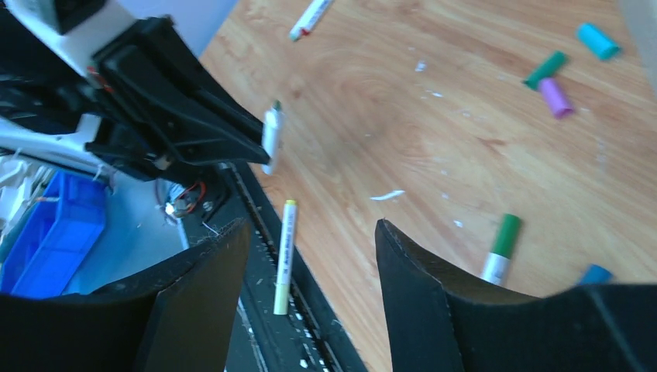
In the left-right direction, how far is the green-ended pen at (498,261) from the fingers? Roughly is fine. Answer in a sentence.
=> I'd say 126mm right.
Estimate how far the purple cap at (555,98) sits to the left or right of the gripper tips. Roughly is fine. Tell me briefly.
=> Just about 173mm right.
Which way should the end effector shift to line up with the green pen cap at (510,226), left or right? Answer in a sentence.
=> It's right for the green pen cap at (510,226).
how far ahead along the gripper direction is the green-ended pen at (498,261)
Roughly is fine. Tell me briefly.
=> Close to 27mm.
